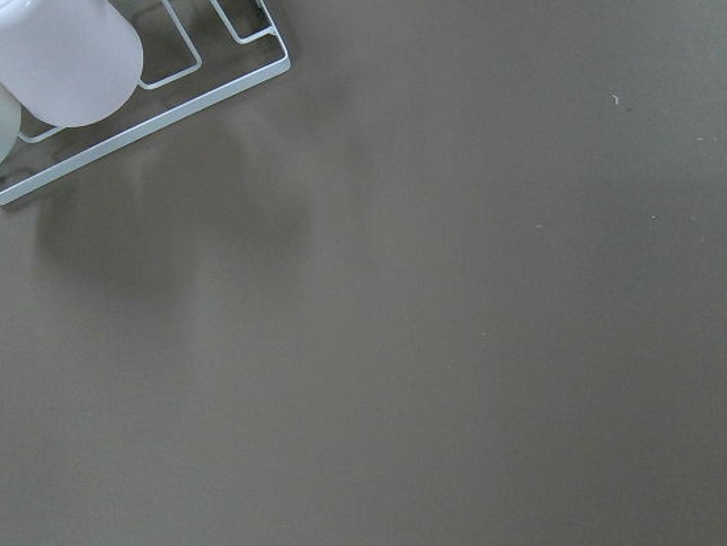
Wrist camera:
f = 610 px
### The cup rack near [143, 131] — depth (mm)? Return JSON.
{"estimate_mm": 425}

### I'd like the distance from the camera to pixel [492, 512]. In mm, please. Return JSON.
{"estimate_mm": 370}

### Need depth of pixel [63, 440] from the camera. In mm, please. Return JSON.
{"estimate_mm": 389}

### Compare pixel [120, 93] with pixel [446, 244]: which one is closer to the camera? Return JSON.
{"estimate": "pixel [120, 93]"}

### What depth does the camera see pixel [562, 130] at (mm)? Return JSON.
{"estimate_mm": 418}

